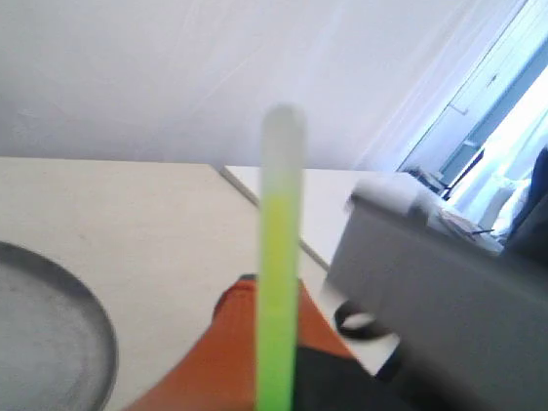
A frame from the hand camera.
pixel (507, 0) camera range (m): 1.834
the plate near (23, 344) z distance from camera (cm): 42.9
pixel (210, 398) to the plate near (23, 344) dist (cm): 42.9
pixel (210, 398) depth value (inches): 2.7
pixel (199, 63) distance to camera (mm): 878
